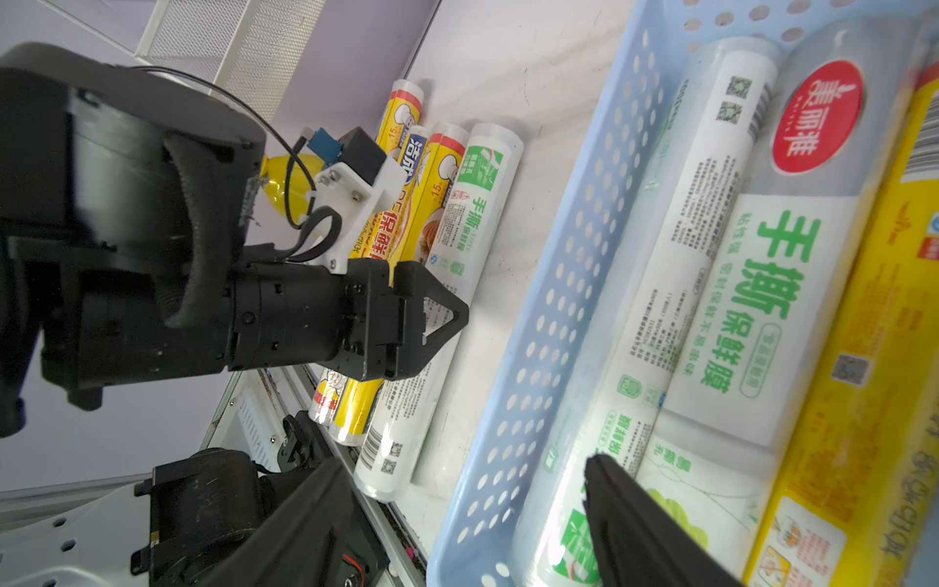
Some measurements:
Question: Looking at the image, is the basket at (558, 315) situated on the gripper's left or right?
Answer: Right

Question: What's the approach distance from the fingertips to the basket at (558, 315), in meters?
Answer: 0.104 metres

